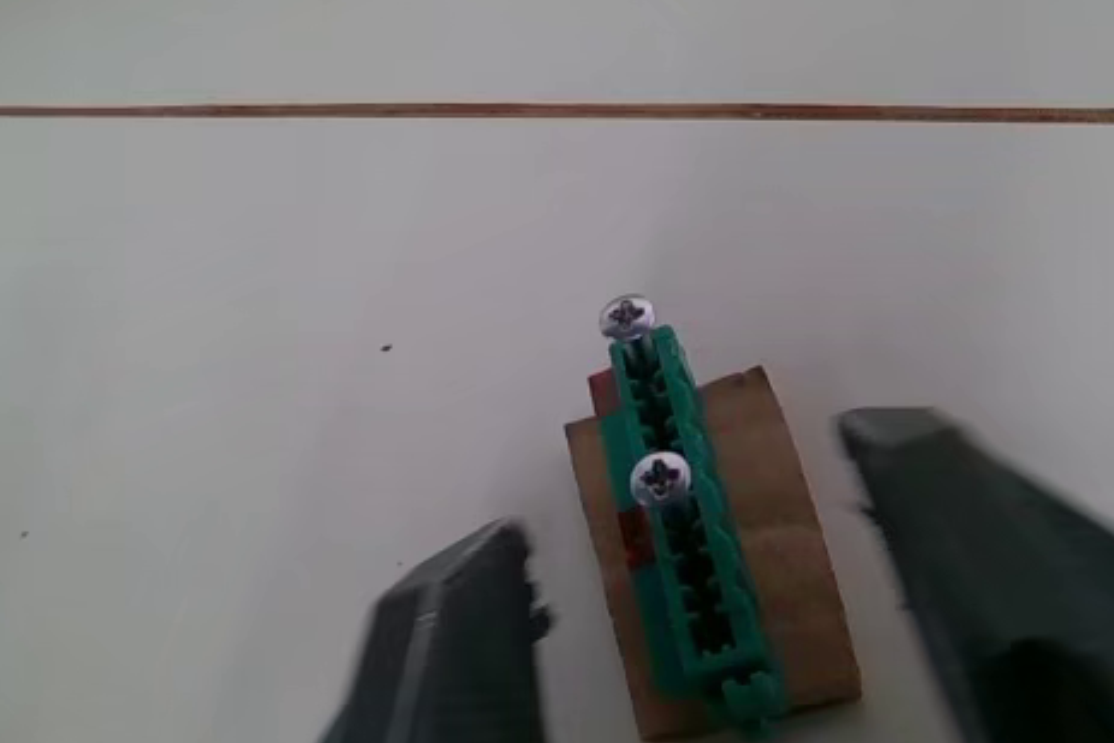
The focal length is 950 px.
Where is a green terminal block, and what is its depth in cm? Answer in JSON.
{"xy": [713, 655], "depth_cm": 8.7}
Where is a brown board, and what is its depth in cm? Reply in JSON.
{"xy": [766, 491], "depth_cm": 10.3}
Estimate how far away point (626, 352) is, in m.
0.11
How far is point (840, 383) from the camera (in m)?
0.11
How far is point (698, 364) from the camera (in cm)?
11.8
